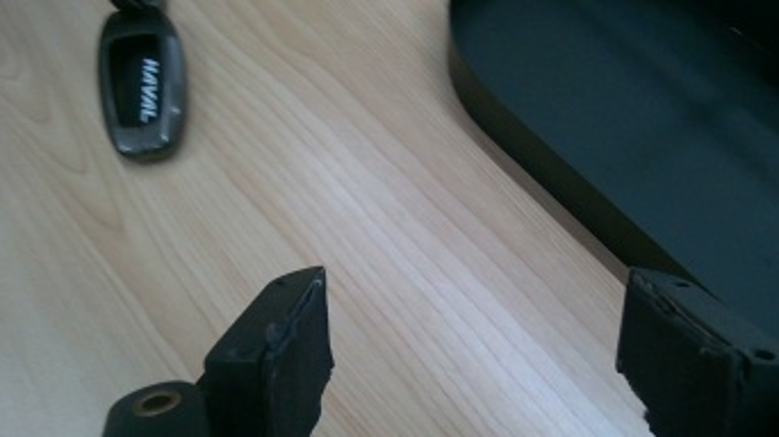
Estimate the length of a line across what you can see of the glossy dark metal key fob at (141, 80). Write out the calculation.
Physical size ≈ 4.0 cm
Opposite edges: (101, 80), (185, 80)
Size in pixels = 185 - 101 = 84 px
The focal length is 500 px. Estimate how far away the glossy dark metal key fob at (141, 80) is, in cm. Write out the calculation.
Depth = focal length · physical size / size in pixels = 500 · 4.0 / 84 = 23.8 cm
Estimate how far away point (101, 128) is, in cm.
24.8
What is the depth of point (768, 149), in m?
0.246
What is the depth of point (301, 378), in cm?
7.9
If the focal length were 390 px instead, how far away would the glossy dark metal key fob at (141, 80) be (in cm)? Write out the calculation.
Depth = focal length · physical size / size in pixels = 390 · 4.0 / 84 = 18.6 cm
